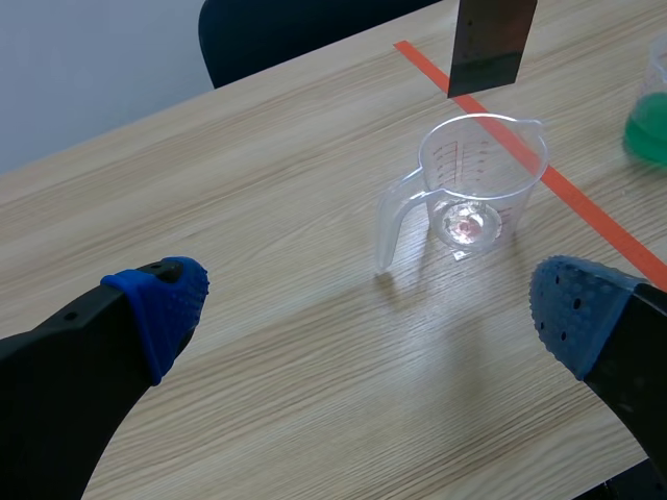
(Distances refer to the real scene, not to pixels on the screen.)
How far do you reckon the spot at pixel [230, 374] is from the spot at pixel [620, 115]? Answer: ~45.8 centimeters
Tell me how far into the scene the spot at pixel [277, 332] sits, measured from the camera. Answer: Looks like 34.5 centimeters.
Would the spot at pixel [118, 186] be more than 100 centimeters from the camera in this shot? Write 1 for yes and 0 for no. Answer: 0
Which sits further from the lens, the spot at pixel [16, 285] or the spot at pixel [366, 95]? Answer: The farther one is the spot at pixel [366, 95].
How much more distant from the viewpoint is the spot at pixel [620, 115] than the spot at pixel [230, 374]? Answer: About 8.8 centimeters.
the depth at the spot at pixel [285, 322]? Answer: Somewhere near 34.9 centimeters.
